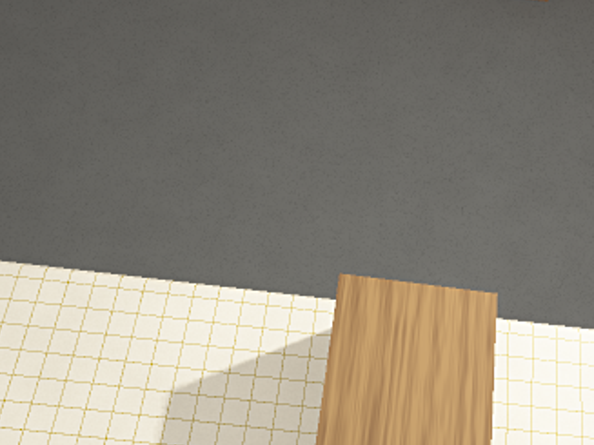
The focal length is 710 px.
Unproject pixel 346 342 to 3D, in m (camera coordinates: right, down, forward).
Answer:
(0.014, 0.035, 0.204)

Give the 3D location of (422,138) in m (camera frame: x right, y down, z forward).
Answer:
(0.209, -0.137, 1.179)

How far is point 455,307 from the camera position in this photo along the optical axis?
208 millimetres

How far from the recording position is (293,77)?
1245 mm

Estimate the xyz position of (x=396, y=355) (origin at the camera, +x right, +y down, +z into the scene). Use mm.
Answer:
(29, 38, 201)

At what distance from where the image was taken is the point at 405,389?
0.196m

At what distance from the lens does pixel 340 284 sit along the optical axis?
0.697 feet

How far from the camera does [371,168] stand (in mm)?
1153

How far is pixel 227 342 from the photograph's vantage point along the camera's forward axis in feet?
0.824

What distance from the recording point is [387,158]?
1.161 metres

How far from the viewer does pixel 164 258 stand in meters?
1.082

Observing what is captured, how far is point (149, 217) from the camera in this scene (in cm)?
111.7
